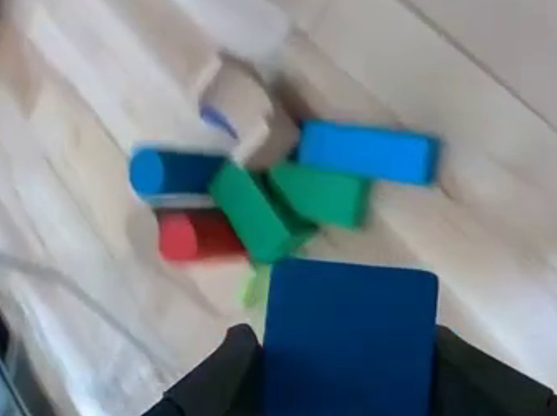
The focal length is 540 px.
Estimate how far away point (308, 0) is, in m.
0.308
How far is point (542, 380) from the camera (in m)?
0.255
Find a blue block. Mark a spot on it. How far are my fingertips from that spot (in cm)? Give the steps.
Where the fingertips would meet: at (337, 357), depth ≈ 11.0 cm
Blue block: at (351, 326), depth ≈ 9.5 cm
Forward = object depth - fingertip depth = 9.5 - 11.0 = -1.5 cm
Right of the fingertips ≈ 0.1 cm
Down from the fingertips ≈ -0.8 cm
Total distance = √(forward² + right² + down²) = √((-1.5)² + 0.1² + (-0.8)²) = 1.7 cm
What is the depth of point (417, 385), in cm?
9.3
